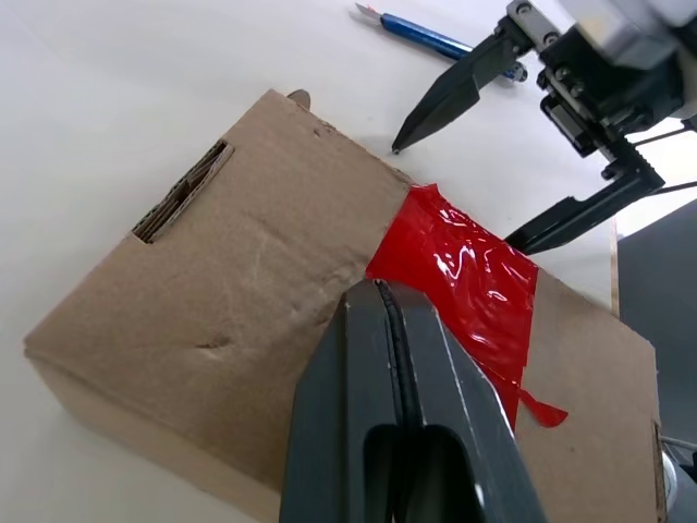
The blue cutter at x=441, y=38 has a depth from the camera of 27.5 cm.
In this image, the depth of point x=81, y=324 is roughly 7.8 cm.
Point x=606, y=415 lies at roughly 12.0 cm from the camera.
